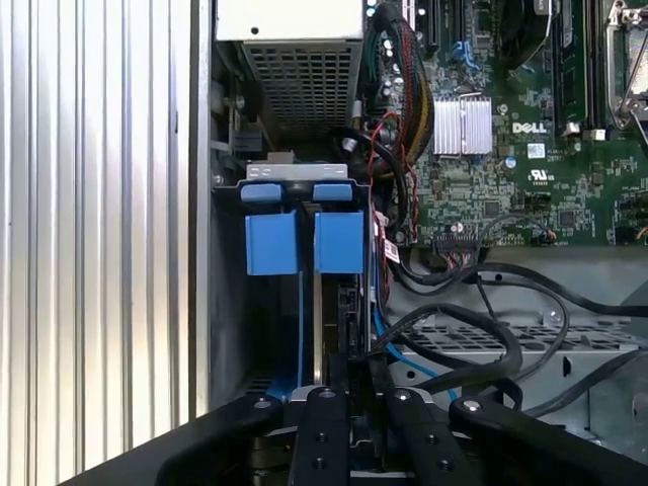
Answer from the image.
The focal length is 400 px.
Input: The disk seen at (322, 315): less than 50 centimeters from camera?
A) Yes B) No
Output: A
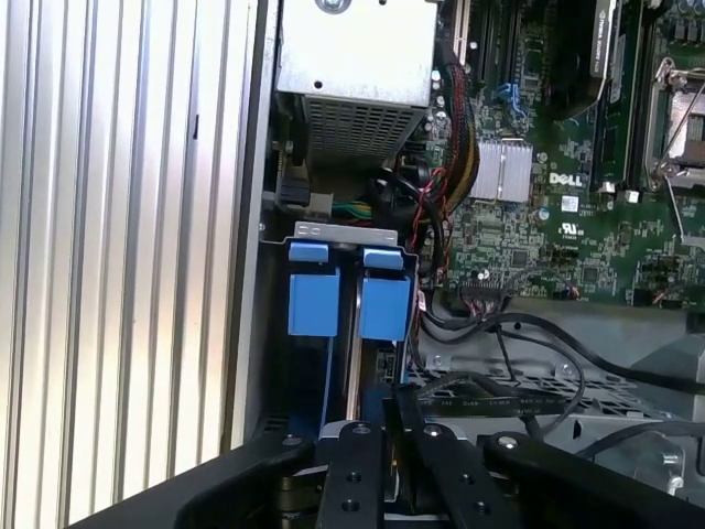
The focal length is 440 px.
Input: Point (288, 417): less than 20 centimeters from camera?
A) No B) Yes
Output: A
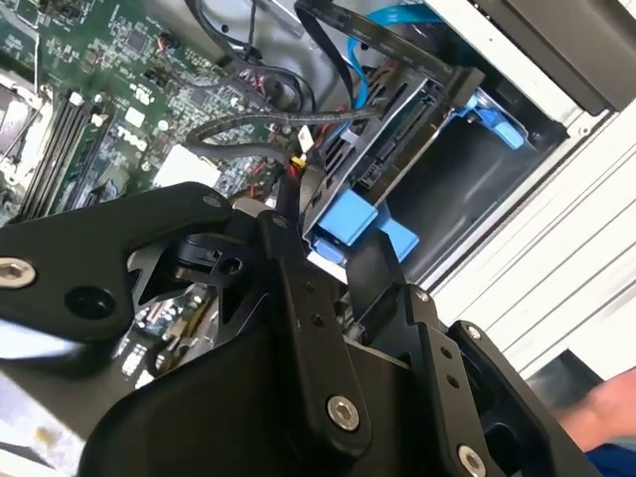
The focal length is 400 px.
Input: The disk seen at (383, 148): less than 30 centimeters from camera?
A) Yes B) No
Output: A
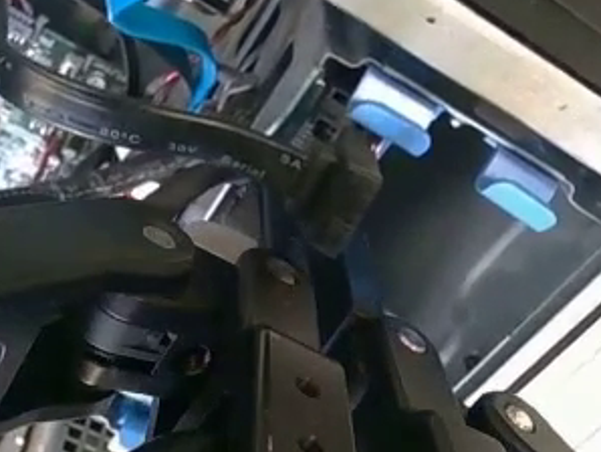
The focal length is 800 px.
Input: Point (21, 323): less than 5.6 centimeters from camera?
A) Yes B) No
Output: B
